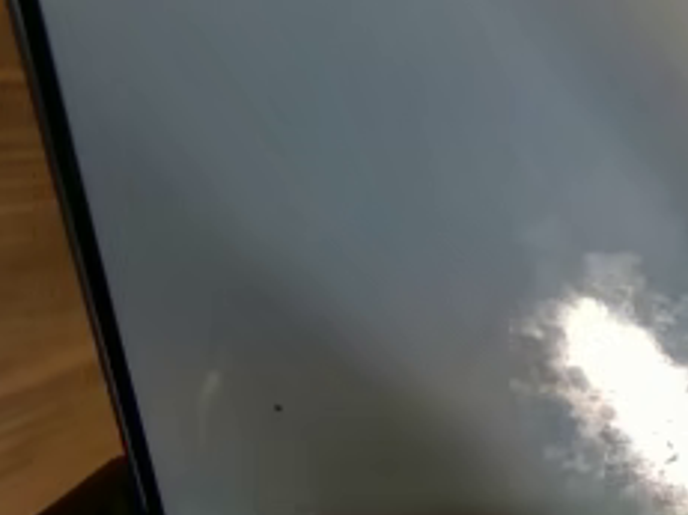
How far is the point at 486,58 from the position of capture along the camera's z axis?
6.5cm

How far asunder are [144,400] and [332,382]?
0.016 meters

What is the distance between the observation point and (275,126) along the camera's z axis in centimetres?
6.9

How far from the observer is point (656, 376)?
0.249 feet

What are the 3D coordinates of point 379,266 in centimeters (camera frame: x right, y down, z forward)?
(0.3, 0.1, 7.4)

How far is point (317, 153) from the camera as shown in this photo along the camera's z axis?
0.230 feet

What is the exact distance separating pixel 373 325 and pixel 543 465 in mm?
20

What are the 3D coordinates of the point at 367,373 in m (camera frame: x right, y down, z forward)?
(0.002, 0.009, 0.080)

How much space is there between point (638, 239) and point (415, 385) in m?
0.022

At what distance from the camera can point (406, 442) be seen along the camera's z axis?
0.083 meters

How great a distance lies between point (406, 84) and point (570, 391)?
0.029m

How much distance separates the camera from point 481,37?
6.4 centimetres

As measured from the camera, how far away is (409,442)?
8.3 centimetres

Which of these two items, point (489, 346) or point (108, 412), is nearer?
point (489, 346)

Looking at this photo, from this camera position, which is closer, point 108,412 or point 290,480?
point 290,480

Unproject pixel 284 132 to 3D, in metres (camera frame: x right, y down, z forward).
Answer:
(-0.004, -0.009, 0.070)

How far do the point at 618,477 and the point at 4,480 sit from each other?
0.268 meters

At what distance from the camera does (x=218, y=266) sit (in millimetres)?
76

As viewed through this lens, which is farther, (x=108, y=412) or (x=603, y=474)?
(x=108, y=412)

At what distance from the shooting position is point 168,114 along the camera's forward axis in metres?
0.070
